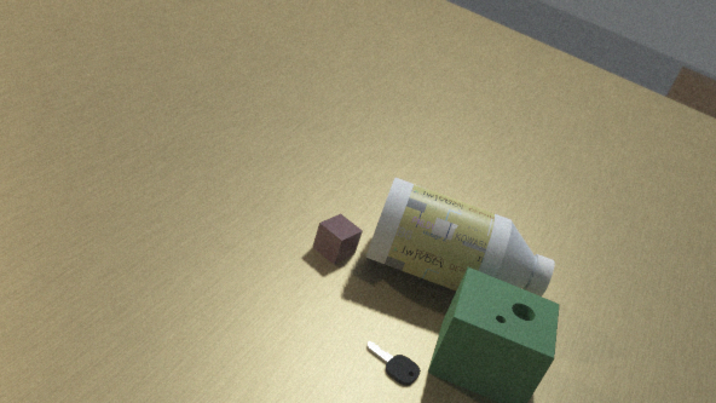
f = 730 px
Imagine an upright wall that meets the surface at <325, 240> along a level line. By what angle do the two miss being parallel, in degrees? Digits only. 0
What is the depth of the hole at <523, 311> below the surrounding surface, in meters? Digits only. 0.01
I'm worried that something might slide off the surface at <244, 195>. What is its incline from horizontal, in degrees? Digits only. 0
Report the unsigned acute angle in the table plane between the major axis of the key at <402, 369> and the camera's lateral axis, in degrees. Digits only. 37
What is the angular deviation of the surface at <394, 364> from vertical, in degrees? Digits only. 89
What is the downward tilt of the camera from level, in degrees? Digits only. 33
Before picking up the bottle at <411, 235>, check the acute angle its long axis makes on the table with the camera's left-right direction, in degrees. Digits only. 14
